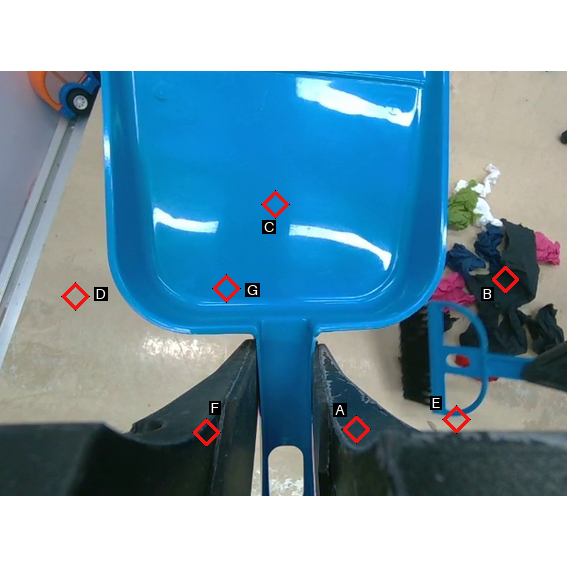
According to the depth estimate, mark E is 395 millimetres from the camera.
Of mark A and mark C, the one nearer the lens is mark A.
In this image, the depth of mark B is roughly 430 millimetres.
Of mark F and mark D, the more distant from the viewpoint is mark D.
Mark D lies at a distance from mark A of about 403 millimetres.
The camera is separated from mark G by 146 millimetres.
